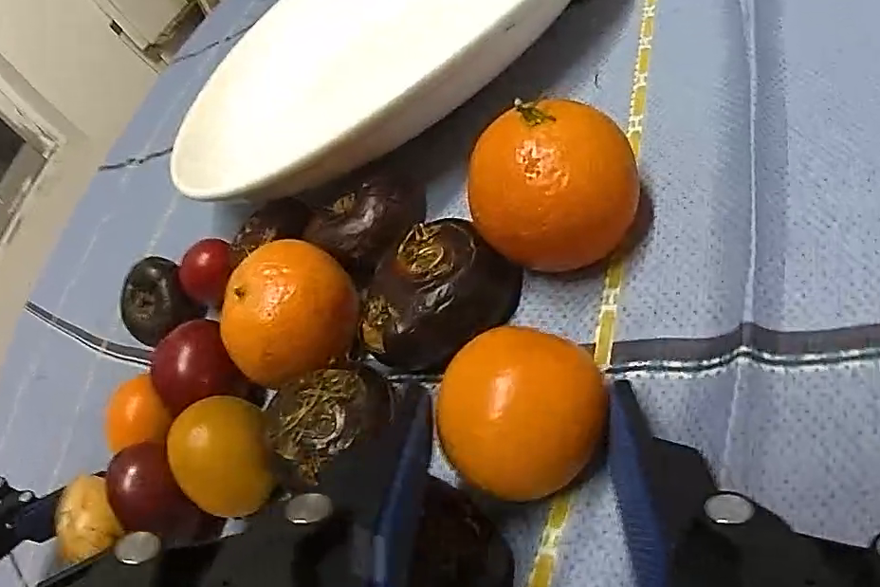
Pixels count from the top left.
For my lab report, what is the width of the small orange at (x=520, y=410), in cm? Approximately 3.4 cm
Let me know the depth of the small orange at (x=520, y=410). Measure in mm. Approximately 104 mm
